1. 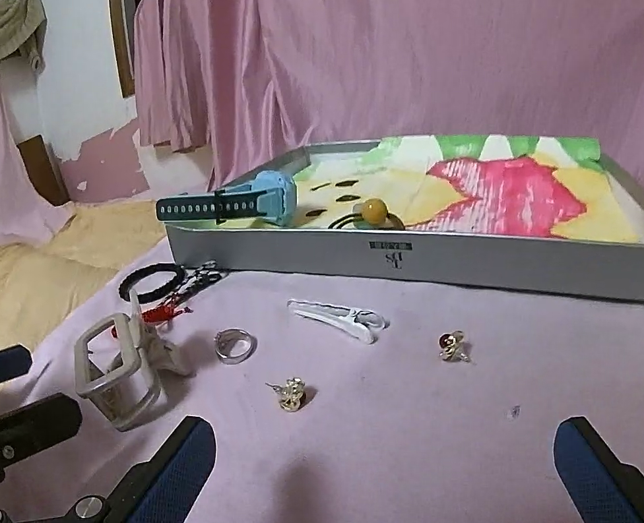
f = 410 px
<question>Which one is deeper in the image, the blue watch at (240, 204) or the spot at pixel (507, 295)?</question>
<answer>the blue watch at (240, 204)</answer>
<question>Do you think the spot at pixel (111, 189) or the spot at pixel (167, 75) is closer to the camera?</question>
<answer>the spot at pixel (167, 75)</answer>
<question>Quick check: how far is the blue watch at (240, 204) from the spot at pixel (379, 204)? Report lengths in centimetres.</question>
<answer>approx. 10.1 centimeters</answer>
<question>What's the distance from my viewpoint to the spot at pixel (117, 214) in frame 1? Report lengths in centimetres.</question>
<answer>approx. 172.9 centimeters</answer>
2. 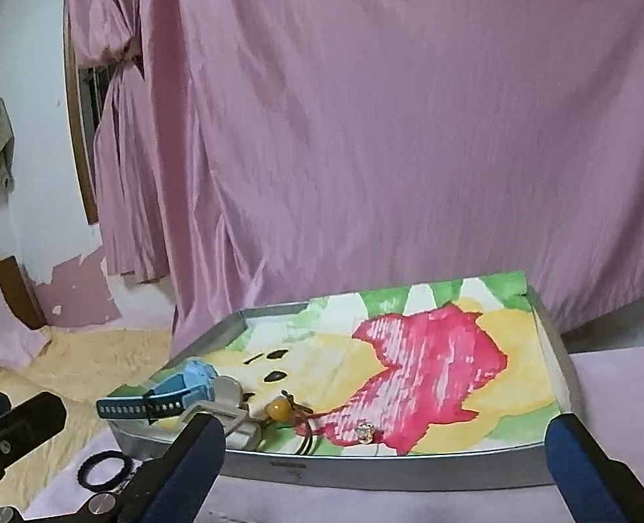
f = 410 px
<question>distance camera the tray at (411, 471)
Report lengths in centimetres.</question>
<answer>approx. 19.0 centimeters</answer>
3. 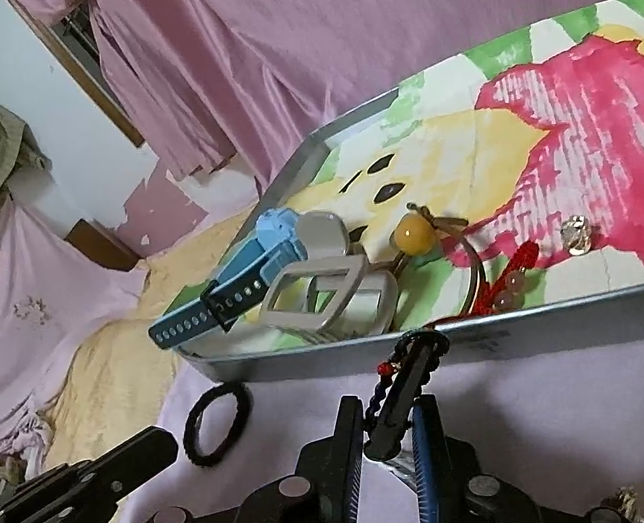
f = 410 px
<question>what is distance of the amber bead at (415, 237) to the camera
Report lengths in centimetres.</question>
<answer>approx. 16.9 centimeters</answer>
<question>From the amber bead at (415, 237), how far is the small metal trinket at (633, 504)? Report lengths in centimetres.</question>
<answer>approx. 13.1 centimeters</answer>
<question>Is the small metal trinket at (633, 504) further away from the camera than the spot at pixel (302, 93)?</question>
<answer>no</answer>
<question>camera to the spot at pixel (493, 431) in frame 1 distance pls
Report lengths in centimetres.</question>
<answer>approx. 13.2 centimeters</answer>
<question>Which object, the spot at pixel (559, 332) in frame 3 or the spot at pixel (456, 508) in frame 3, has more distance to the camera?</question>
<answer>the spot at pixel (559, 332) in frame 3</answer>
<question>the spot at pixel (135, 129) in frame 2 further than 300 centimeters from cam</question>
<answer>no</answer>
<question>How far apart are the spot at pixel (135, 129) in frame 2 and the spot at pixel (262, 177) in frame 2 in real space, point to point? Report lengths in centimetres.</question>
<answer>approx. 76.3 centimeters</answer>
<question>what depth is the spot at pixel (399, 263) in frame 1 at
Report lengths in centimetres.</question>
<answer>approx. 22.1 centimeters</answer>
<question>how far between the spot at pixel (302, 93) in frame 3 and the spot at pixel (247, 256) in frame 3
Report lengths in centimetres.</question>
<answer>approx. 74.4 centimeters</answer>
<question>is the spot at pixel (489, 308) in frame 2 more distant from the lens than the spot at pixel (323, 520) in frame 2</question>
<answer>yes</answer>
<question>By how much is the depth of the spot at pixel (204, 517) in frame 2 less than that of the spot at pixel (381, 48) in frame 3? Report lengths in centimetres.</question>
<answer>59.1 centimeters</answer>
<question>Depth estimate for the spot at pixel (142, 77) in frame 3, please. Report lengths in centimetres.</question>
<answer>approx. 128.9 centimeters</answer>
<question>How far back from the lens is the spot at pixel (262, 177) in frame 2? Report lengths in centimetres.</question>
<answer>approx. 107.4 centimeters</answer>
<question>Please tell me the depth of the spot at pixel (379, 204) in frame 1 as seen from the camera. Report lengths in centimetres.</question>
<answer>approx. 28.0 centimeters</answer>
